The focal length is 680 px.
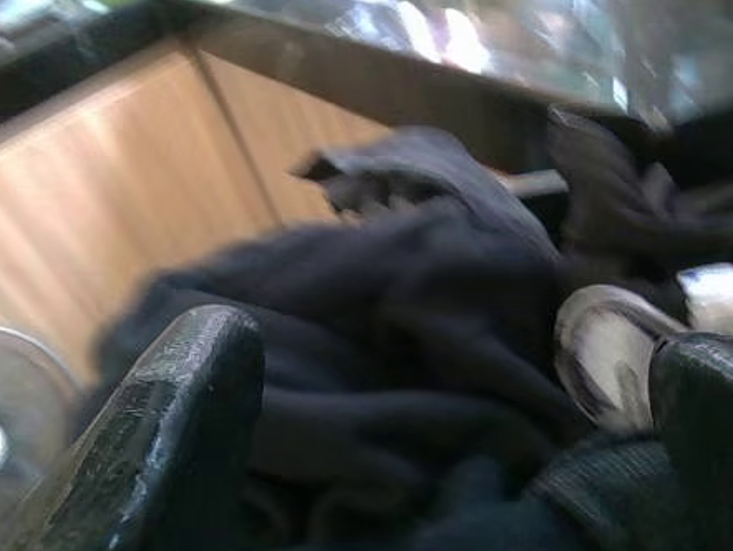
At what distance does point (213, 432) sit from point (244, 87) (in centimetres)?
94.4

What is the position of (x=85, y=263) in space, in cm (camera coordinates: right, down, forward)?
(-45.0, -2.0, 110.6)

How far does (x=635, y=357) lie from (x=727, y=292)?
0.028 meters

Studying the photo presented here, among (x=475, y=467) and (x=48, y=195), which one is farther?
(x=48, y=195)

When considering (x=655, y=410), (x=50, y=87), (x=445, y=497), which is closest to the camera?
(x=655, y=410)

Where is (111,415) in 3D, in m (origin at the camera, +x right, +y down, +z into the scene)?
(-0.026, 0.014, 0.070)

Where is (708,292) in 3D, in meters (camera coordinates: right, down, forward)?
(0.085, 0.004, 0.165)

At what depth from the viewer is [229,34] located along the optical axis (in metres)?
0.839

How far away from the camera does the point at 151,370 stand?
77 mm

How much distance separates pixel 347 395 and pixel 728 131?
150 millimetres

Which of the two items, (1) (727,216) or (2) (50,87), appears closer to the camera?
(1) (727,216)

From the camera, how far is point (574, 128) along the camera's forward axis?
19.5 cm

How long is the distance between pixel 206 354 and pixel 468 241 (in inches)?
4.42

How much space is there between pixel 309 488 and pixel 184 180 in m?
1.011

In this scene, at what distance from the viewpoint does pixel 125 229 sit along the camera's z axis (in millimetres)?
1112

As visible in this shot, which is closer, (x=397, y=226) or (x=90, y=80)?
(x=397, y=226)

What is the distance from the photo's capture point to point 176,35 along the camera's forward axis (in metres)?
0.993

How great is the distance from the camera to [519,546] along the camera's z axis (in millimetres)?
132

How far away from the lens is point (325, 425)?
0.545 ft

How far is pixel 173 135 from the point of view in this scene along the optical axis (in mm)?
1079

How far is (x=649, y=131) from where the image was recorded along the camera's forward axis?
220mm

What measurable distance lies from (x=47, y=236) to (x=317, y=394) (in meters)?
1.008

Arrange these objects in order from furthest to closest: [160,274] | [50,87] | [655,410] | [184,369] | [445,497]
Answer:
1. [50,87]
2. [160,274]
3. [445,497]
4. [655,410]
5. [184,369]
